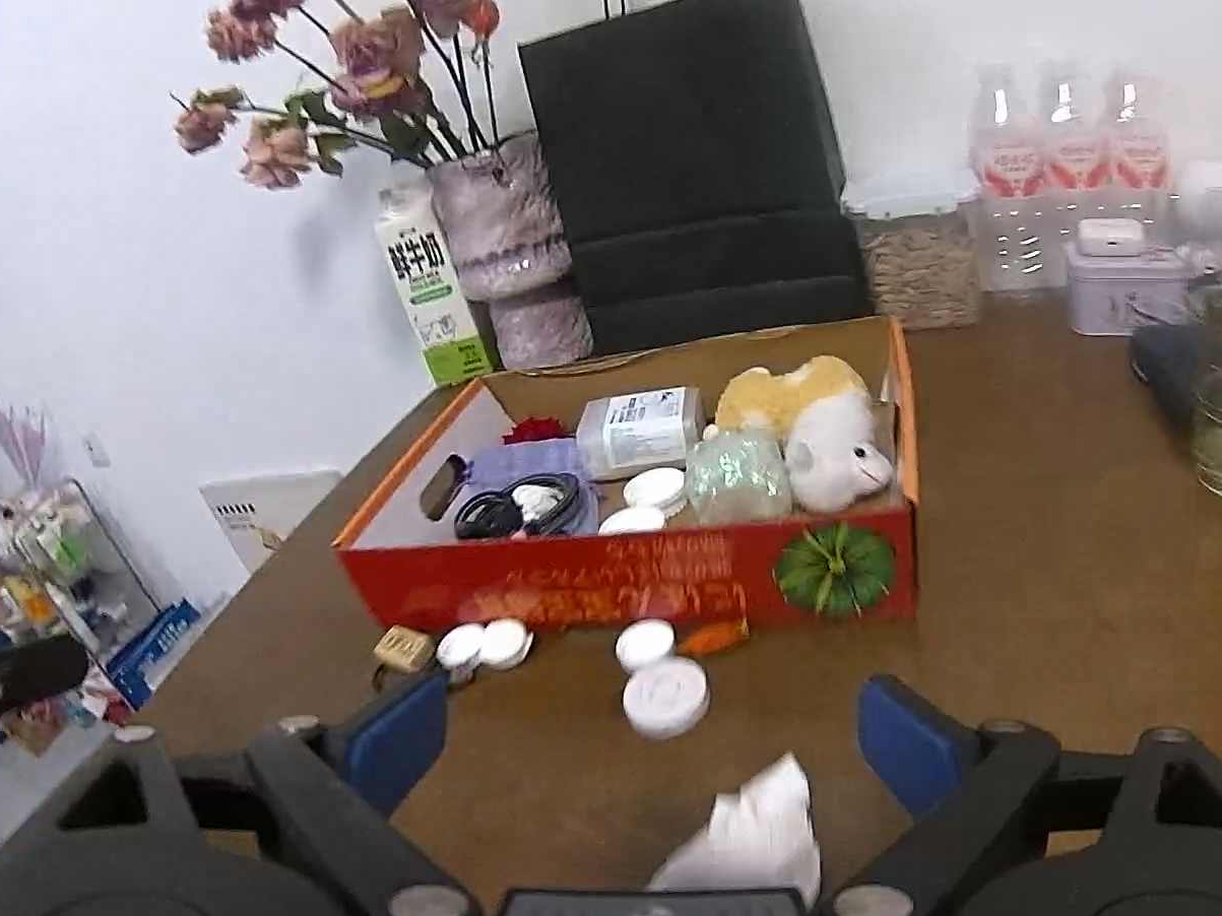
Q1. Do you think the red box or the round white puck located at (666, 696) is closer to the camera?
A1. It's the round white puck.

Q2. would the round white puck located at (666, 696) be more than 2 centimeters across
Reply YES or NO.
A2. YES

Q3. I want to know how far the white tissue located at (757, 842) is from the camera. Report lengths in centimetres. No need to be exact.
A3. Approximately 25 centimeters.

